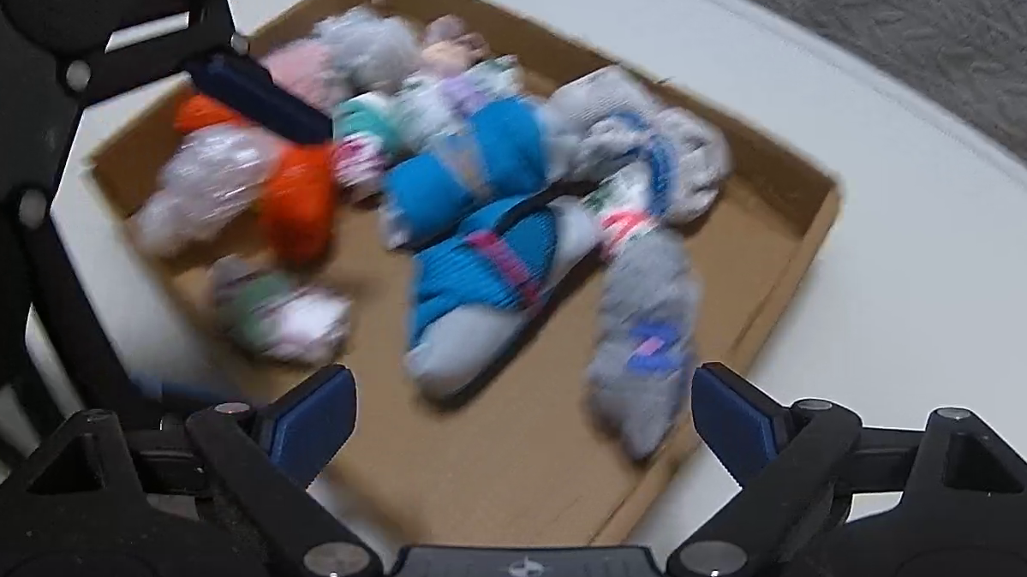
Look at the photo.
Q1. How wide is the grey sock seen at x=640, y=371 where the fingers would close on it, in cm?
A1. Maybe 3.7 centimeters.

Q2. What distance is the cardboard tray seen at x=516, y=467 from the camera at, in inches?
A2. It's roughly 9.3 inches from the lens.

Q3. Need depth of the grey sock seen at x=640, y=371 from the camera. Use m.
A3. Its depth is about 0.219 meters.

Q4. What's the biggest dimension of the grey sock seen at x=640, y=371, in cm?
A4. Somewhere around 8.4 centimeters.

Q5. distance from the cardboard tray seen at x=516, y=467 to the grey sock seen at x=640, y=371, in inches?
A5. It's about 2.5 inches.

